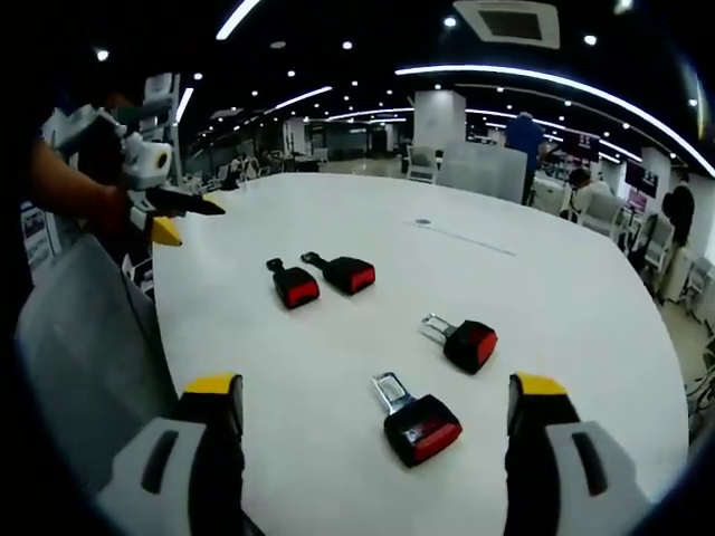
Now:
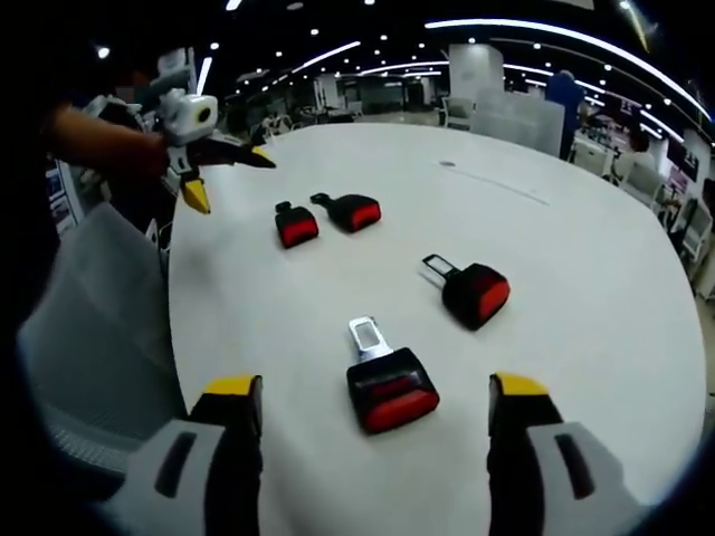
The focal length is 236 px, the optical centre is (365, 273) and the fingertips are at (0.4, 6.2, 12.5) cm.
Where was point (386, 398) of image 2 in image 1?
[423, 435]
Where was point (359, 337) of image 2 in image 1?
[383, 392]
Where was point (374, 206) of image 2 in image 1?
[370, 269]
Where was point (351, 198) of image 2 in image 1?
[345, 260]
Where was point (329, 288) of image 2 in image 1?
[341, 349]
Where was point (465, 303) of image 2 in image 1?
[464, 353]
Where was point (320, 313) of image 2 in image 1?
[339, 372]
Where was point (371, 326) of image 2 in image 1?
[392, 381]
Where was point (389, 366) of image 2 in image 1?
[420, 410]
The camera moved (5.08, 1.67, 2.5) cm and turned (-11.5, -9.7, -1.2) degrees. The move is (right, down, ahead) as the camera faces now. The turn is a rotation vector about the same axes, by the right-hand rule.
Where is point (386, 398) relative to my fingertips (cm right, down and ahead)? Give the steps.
Match in image 1: (423, 435)
Lens distortion: too large to triangulate
Estimated depth ≈ 11.6 cm
Right of the camera ≈ 1.2 cm
Down from the camera ≈ 6.9 cm
Offset = (right, down, depth) - fingertips = (1.2, 6.9, 11.6) - (0.4, 6.2, 12.5) = (0.8, 0.7, -0.9) cm
Would closing now pinch that exact spot? yes
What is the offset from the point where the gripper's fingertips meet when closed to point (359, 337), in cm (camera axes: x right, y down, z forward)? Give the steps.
Match in image 1: (383, 392)
Lens distortion: small
Corrected for the turn = (383, 392) rotated by (11.5, 9.7, 1.2) degrees = (419, 340)
Disparity in x = 419 - 359 = 60 px
Pixels from centre = 419 - 365 = 54 px
Depth = (focal length × move right - pixels from centre × move ahead) / disparity = (236 × 5.08 - 54 × 2.5) / 60 = (1198.88 - 135) / 60 = 1063.88 / 60 = 17.7 cm
Right of the camera ≈ -0.5 cm
Down from the camera ≈ 5.0 cm
Offset = (right, down, depth) - fingertips = (-0.5, 5.0, 17.7) - (0.4, 6.2, 12.5) = (-0.9, -1.2, 5.2) cm
Would closing now pinch that exact spot? no
